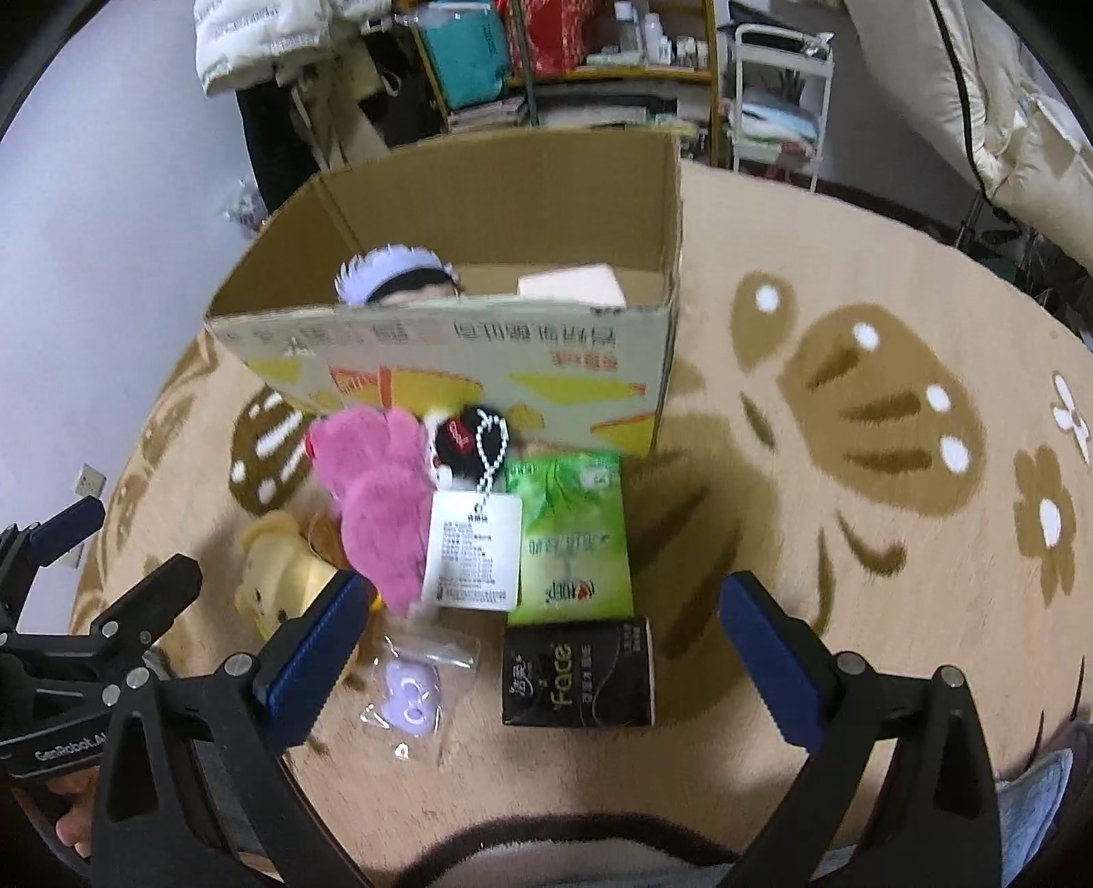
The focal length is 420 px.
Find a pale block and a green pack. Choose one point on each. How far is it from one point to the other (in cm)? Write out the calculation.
Pale block: pixel (574, 287), depth ≈ 19.8 cm
Green pack: pixel (570, 539), depth ≈ 17.5 cm
Offset in the image plane ≈ 11.8 cm
Depth offset = 19.8 - 17.5 = 2.3 cm
Straight-line distance = sqrt(offset in the image plane^2 + depth offset^2) = sqrt(11.8^2 + 2.3^2) = 12.0 cm
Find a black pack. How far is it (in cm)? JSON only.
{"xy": [579, 675], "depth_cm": 15.6}
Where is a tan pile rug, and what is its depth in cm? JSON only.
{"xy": [853, 546], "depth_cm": 17.0}
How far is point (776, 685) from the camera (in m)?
0.068
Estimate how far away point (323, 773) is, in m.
0.161
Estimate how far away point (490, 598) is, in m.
0.163
